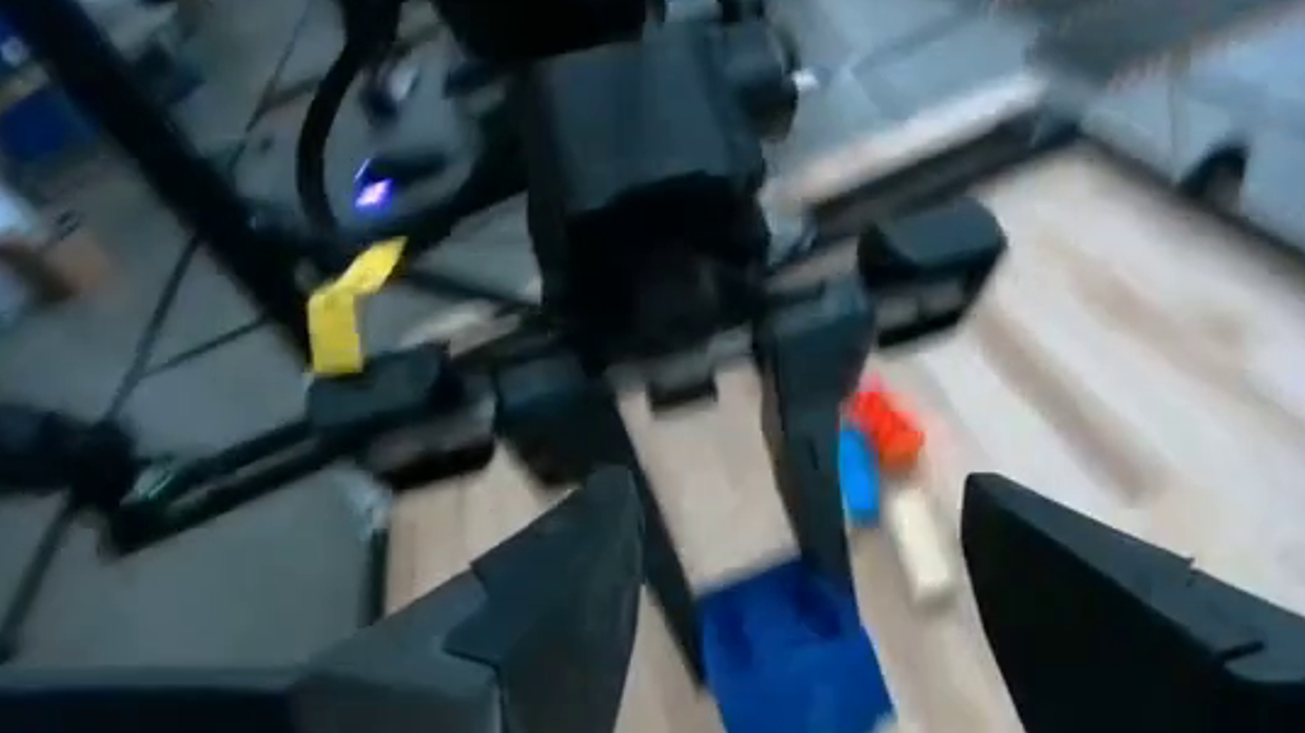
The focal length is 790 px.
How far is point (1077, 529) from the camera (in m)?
0.086
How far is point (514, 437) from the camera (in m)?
0.196
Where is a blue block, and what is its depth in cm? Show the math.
Position in the image: (797, 680)
Endpoints: (714, 695), (869, 636)
Apparent size = sqrt((869 - 714)**2 + (695 - 636)**2) = 166 px
True size ~ 3.9 cm
Distance from the camera = focal length * true size / apparent size = 790 * 3.9 / 166 = 18.6 cm
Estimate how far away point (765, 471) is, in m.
0.600
